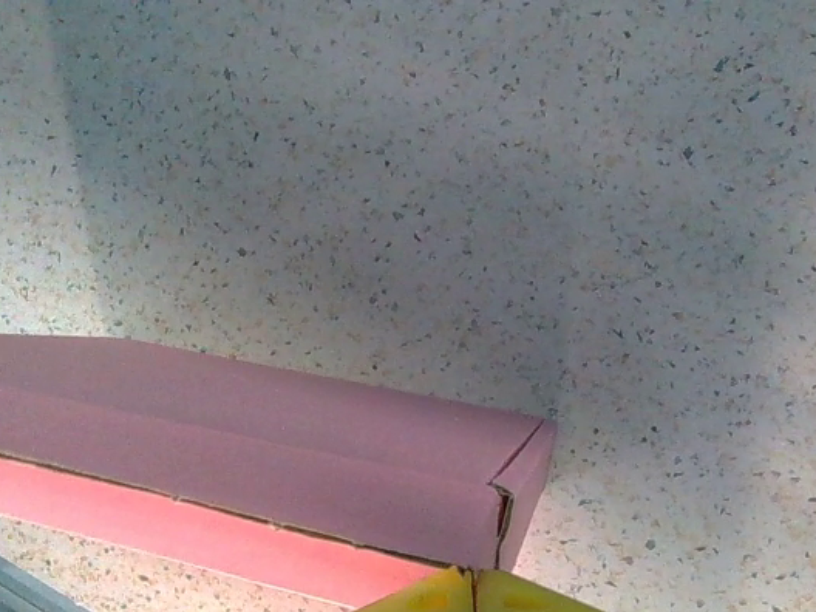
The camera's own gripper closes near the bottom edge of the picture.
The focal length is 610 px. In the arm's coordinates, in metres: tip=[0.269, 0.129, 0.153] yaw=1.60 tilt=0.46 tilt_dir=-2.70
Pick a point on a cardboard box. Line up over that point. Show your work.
Cardboard box: pixel (322, 487)
Going straight down, the gripper lands at: (499, 554)
Error right in the picture ≈ -0.035 m
Error up in the picture ≈ 0.012 m
Picture right, in the arm's axes = (cos(yaw), sin(yaw)) = (cos(1.60), sin(1.60)) = (-0.029, 1.000)
Picture up, in the arm's axes = (-sin(yaw), cos(yaw)) = (-1.000, -0.029)
Move = error right × picture right + error up × picture up = -0.035 × (-0.029, 1.000) + 0.012 × (-1.000, -0.029) = (-0.011, -0.035) m
Target = tip + move = (0.269, 0.129) + (-0.011, -0.035) = (0.258, 0.094) m
Length of the move = √((-0.011)² + (-0.035)²) = 0.037 m
Lined up before moving (within 0.02 m)? 0.037 ≥ 0.02, so no
